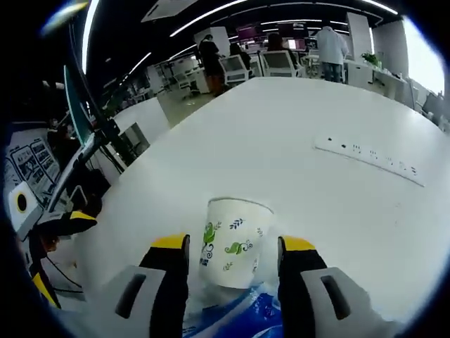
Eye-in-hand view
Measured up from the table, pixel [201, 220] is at 0.0 inches.
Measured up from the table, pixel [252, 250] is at 1.9 inches.
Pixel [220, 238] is 2.3 inches above the table.
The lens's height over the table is 7.0 inches.
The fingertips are 1.9 inches off the table.
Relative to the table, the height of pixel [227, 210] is 2.6 inches.
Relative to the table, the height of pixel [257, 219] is 2.2 inches.
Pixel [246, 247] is 2.1 inches above the table.
